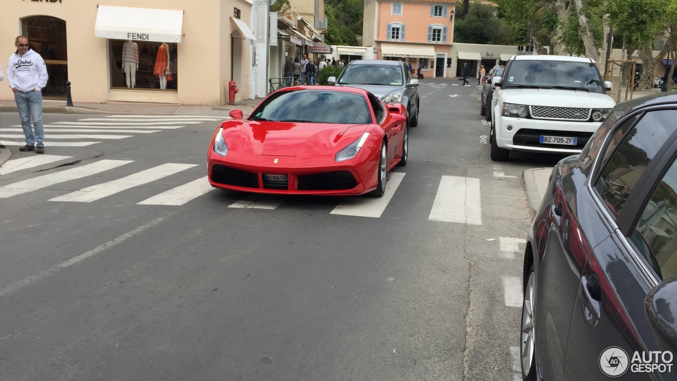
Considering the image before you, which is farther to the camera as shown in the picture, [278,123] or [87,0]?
[87,0]

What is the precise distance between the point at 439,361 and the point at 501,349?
1.42ft

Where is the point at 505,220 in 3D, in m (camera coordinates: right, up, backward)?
(1.83, -0.32, -7.39)

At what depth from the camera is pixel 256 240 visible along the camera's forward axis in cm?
612

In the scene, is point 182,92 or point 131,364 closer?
point 131,364

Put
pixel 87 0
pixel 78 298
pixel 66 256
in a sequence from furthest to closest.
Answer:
pixel 87 0
pixel 66 256
pixel 78 298

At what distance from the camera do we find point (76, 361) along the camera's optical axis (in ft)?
11.7

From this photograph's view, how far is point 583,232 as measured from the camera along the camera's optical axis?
2660mm

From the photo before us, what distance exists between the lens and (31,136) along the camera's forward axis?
11289mm

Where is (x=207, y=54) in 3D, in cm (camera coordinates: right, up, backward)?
(-455, 472, -2347)

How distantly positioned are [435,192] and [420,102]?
65.4 feet

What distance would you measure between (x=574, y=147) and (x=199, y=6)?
16.0m

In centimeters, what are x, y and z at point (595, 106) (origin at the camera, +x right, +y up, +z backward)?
(410, 134, -1077)

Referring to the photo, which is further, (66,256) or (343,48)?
(343,48)

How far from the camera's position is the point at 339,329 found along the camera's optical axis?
4113mm

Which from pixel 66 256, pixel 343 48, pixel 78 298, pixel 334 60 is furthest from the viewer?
pixel 343 48

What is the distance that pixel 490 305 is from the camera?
4668mm

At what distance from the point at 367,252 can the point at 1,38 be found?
2112 cm

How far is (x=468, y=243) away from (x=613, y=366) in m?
4.50

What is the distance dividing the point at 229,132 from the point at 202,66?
16433 mm

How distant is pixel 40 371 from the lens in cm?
344

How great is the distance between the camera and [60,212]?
23.5 feet

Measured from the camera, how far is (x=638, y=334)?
5.87 ft
